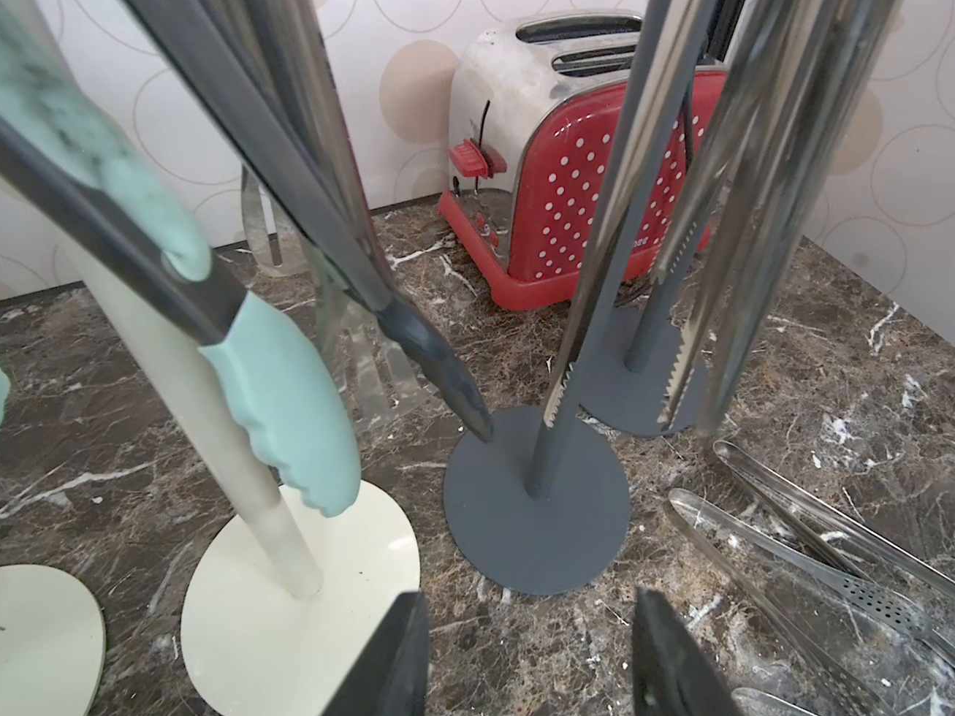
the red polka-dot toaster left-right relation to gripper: right
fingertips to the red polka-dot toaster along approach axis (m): 0.371
